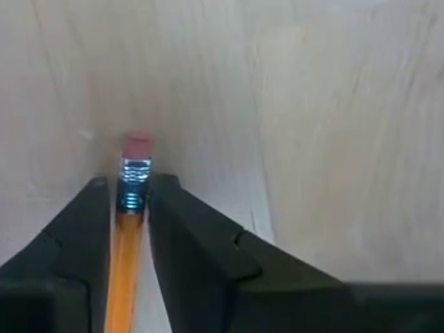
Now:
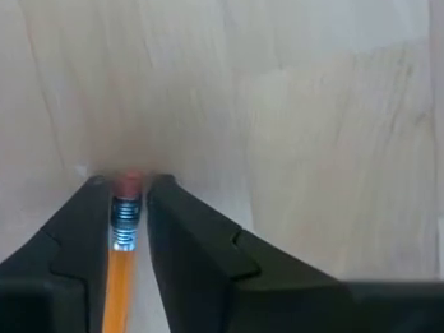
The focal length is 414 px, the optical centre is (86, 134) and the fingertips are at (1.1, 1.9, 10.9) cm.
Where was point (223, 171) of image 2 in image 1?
[235, 134]
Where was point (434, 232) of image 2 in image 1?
out of view
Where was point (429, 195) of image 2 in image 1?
out of view
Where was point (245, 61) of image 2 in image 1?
[258, 17]
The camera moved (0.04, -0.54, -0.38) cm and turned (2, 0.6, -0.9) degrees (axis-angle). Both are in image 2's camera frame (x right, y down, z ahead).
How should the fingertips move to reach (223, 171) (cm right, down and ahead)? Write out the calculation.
Same point in image 1: (235, 134)
Lens distortion: small
Without the rotation = (235, 134) rotated by (-2, -0.6, 0.9) degrees = (230, 151)
Disparity in y = 151 − 171 = -20 px
Pixels from centre = 151 − 134 = 17 px
Depth = (focal length × move down − pixels from centre × move ahead) ÷ disparity = (414 × (-0.54) − 17 × (-0.38)) ÷ (-20) = (-223.56 − (-6.46)) ÷ (-20) = -217.1 ÷ (-20) = 10.9 cm
Right of the camera = (x − centre x) × depth ÷ focal length = (223 − 86) × 10.9 ÷ 414 = 3.6 cm
Down from the camera = (y − centre y) × depth ÷ focal length = (171 − 134) × 10.9 ÷ 414 = 1.0 cm
Offset = (right, down, depth) − fingertips = (3.6, 1.0, 10.9) − (1.1, 1.9, 10.9) = (2.5, -0.9, 0.0) cm
Between the fingers? maybe
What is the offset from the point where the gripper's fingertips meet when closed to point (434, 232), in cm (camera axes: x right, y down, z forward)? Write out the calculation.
Same point in image 1: out of view, so can't triangulate
Depth by eye ≈ 10.7 cm
Right of the camera = (x − centre x) × depth ÷ focal length = (434 − 86) × 10.7 ÷ 414 = 9.0 cm
Down from the camera = (y − centre y) × depth ÷ focal length = (232 − 134) × 10.7 ÷ 414 = 2.5 cm
Offset = (right, down, depth) − fingertips = (9.0, 2.5, 10.7) − (1.1, 1.9, 10.9) = (7.9, 0.6, -0.2) cm
Between the fingers? no
